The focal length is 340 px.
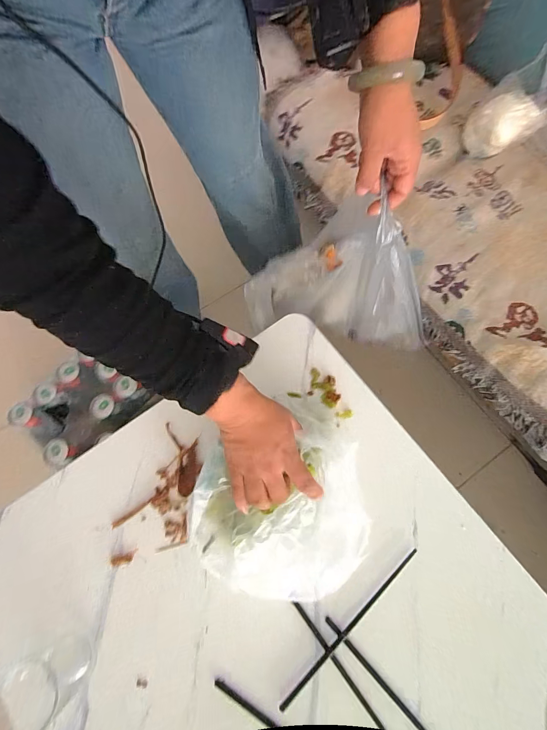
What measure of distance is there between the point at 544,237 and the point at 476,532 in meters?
0.559

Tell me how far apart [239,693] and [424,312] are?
2.090 feet

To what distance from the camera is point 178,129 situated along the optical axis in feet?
1.708

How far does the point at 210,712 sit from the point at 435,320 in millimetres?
662

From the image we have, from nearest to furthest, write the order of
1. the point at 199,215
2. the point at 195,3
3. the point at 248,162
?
the point at 195,3 → the point at 248,162 → the point at 199,215

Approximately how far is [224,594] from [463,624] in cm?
30.2

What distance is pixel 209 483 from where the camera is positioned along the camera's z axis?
388 millimetres

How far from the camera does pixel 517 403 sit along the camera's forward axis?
56.7 cm

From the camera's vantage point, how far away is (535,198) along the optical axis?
2.143 ft

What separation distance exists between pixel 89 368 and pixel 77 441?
16.6 centimetres

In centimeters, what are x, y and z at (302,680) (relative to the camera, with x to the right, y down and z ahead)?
(3.5, 37.2, 39.9)

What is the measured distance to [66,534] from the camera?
45.0 cm

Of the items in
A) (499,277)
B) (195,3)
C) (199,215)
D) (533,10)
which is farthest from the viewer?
(199,215)

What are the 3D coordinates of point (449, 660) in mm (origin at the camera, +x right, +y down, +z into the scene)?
(216, 362, 414)

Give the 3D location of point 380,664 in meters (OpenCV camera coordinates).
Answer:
(0.129, 0.362, 0.408)

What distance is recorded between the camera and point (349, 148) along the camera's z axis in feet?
2.327

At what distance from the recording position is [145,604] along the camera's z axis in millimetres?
428

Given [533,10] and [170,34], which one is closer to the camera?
[170,34]

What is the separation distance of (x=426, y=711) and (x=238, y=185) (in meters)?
0.772

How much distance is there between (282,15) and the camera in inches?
30.64

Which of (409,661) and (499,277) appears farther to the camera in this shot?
(499,277)

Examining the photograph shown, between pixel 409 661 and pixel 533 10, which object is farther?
pixel 533 10

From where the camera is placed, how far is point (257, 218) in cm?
70.3
